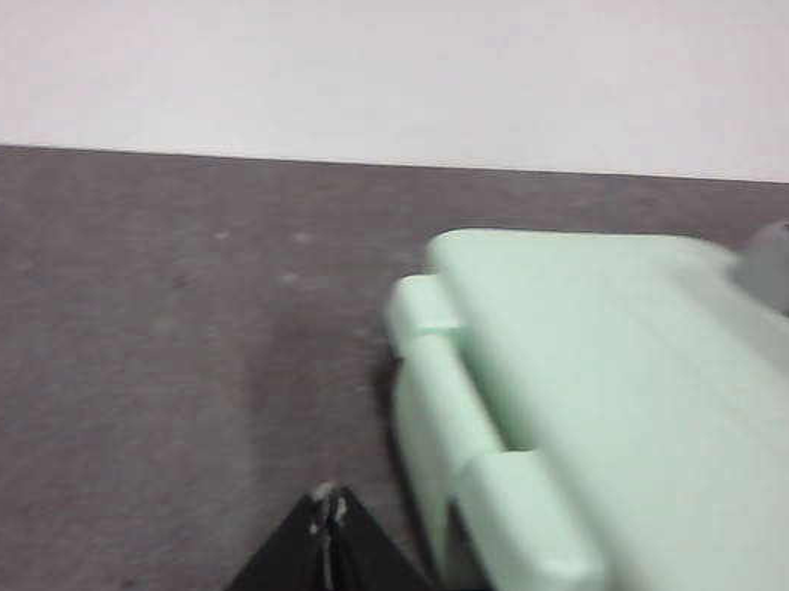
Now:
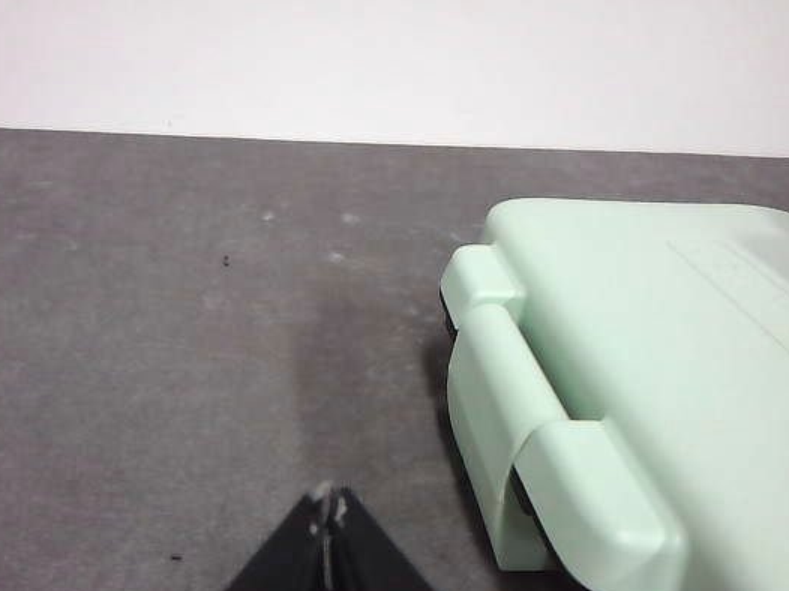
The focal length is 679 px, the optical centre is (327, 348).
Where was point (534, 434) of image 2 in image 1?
[471, 464]
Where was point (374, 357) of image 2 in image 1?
[325, 380]
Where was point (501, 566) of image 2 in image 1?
[445, 587]
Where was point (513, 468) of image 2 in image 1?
[453, 495]
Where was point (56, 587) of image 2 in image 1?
out of view
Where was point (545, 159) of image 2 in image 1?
[491, 181]
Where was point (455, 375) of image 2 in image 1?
[400, 402]
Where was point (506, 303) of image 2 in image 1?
[447, 335]
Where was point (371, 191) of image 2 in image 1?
[324, 210]
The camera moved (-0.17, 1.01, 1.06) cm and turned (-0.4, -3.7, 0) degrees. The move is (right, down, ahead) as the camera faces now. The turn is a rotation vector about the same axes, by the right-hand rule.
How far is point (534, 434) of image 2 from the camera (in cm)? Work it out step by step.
In image 1: (471, 464)
Lens distortion: small
Corrected for the turn = (471, 464) rotated by (0.4, 3.7, 0) degrees = (517, 461)
Shift in y = 461 - 434 = 27 px
Pixels from centre = 461 - 348 = 113 px
Depth = (focal length · move down - pixels from centre · move ahead) / shift = (679 · 1.01 - 113 · 1.06) / 27 = (685.79 - 119.78) / 27 = 566.01 / 27 = 21.0 cm
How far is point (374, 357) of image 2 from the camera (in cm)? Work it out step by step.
In image 1: (325, 380)
Lens distortion: small
Corrected for the turn = (325, 380) rotated by (0.4, 3.7, 0) degrees = (369, 375)
Shift in y = 375 - 357 = 18 px
Pixels from centre = 375 - 348 = 27 px
Depth = (focal length · move down - pixels from centre · move ahead) / shift = (679 · 1.01 - 27 · 1.06) / 18 = (685.79 - 28.62) / 18 = 657.17 / 18 = 36.5 cm
